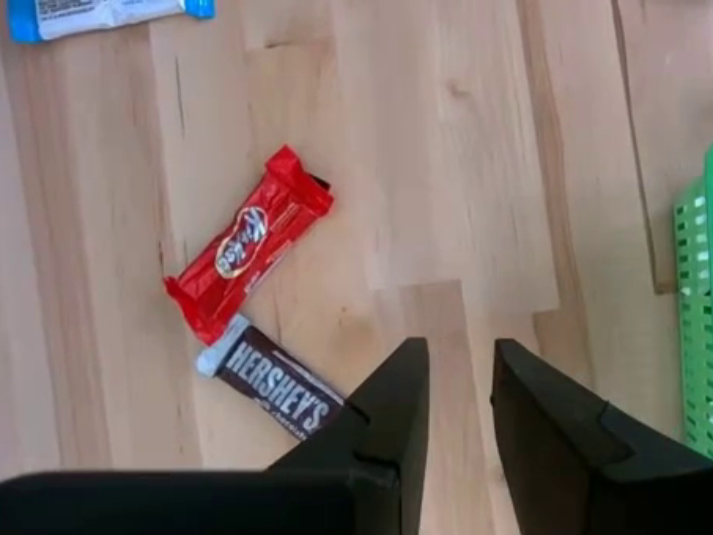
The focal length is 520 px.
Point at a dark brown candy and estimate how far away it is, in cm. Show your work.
Pixel: (276, 386)
Edges: (259, 402), (293, 357)
Apparent size = sqrt((293 - 259)^2 + (402 - 357)^2) = 56 px
True size ≈ 2.5 cm
Distance from the camera = focal length * true size / apparent size = 520 * 2.5 / 56 = 23.2 cm
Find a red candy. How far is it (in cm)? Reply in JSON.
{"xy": [249, 238], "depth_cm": 23.0}
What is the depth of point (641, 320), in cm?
23.5
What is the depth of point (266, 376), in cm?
23.3
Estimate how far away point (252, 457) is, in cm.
24.2
